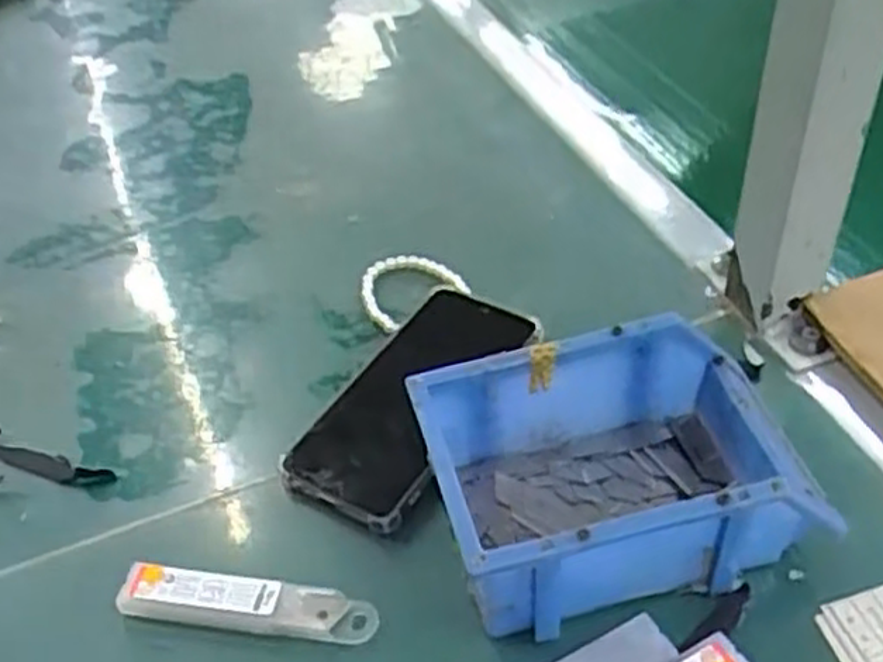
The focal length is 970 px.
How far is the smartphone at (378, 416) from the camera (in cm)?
54.3
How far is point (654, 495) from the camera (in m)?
0.426
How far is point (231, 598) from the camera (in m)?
0.461
